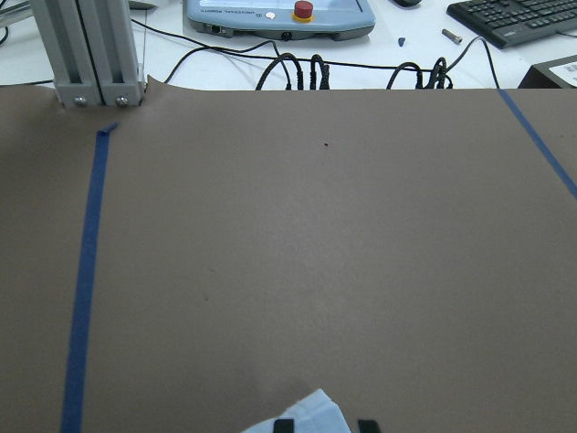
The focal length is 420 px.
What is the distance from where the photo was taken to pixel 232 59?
2.049 ft

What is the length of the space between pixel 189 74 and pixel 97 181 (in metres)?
0.323

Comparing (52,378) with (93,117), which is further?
(93,117)

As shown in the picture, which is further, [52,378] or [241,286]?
[241,286]

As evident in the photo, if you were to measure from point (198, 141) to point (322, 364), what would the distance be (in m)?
0.209

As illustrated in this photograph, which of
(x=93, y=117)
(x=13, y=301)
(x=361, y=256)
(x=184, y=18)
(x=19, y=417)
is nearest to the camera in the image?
(x=19, y=417)

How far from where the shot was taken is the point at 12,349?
237 millimetres

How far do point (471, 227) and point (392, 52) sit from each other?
1.477ft

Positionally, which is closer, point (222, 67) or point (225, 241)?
point (225, 241)

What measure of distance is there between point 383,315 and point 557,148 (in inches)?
10.78

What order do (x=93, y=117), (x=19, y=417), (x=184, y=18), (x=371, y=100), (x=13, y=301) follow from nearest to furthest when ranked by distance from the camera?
(x=19, y=417) < (x=13, y=301) < (x=93, y=117) < (x=371, y=100) < (x=184, y=18)

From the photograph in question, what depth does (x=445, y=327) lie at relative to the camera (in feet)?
0.910

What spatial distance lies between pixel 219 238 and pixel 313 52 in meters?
0.462

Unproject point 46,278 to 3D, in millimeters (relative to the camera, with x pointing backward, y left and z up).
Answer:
(-265, 152, -39)

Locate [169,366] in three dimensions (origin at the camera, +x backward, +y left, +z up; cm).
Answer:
(-24.1, 6.8, -8.6)

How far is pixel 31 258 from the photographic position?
272mm

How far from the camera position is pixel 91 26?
309 mm

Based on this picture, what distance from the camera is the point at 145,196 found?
1.031ft

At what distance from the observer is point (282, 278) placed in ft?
0.937

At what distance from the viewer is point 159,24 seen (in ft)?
2.180

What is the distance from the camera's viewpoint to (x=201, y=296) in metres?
0.271

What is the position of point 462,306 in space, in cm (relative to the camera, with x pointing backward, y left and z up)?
(-28.9, -11.9, -6.2)

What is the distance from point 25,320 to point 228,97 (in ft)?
0.820
